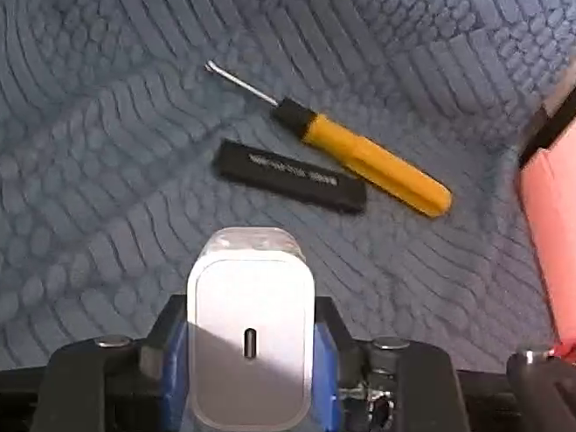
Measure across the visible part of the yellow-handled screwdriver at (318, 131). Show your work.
Physical span ≈ 16.0 cm
Edges: (206, 64), (449, 209)
Apparent span = √((449 - 206)² + (209 - 64)²) = 283 px
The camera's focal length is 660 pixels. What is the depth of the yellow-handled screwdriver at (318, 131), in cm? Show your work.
Depth = focal length · physical span / apparent span = 660 · 16.0 / 283 = 37.3 cm
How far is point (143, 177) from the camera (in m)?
0.305
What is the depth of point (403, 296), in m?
0.317
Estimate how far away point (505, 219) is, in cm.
37.9
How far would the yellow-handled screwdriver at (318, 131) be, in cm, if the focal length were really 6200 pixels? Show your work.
Depth = focal length · physical span / apparent span = 6200 · 16.0 / 283 = 350.5 cm
